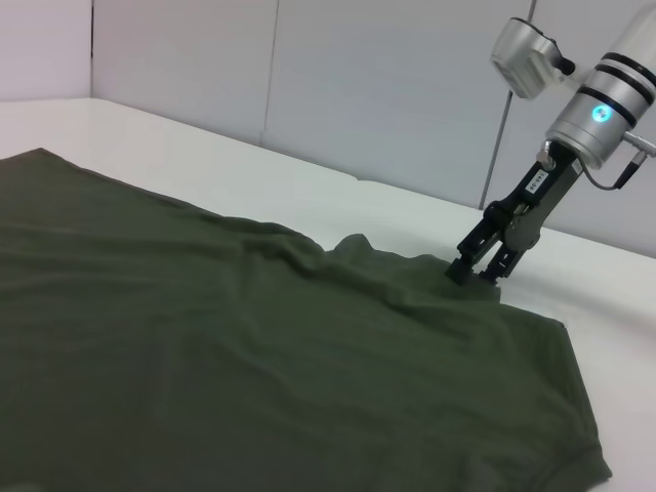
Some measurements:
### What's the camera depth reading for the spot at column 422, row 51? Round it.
0.85 m

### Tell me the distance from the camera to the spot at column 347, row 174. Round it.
0.95 m

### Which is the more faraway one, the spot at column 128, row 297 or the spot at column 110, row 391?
the spot at column 128, row 297

